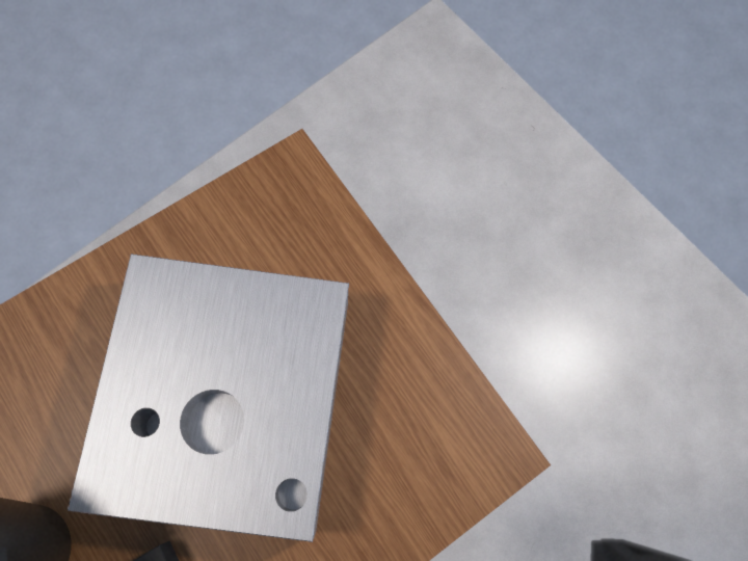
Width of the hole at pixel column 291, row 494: 1.8 centimetres
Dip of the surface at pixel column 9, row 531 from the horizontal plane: 83 degrees
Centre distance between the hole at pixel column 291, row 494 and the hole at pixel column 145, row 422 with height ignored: 9.6 centimetres
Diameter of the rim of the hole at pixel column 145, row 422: 1.7 centimetres
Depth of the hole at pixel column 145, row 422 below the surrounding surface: 3.3 centimetres
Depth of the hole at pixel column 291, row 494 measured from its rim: 2.1 centimetres
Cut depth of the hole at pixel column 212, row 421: 2.1 centimetres
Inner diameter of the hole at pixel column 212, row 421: 3.8 centimetres
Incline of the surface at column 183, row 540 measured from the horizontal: 0 degrees
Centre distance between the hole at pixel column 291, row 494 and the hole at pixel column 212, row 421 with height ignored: 6.3 centimetres
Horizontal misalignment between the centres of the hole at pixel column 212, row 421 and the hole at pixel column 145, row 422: 3.9 centimetres
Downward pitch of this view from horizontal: 73 degrees
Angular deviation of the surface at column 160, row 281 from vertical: 90 degrees
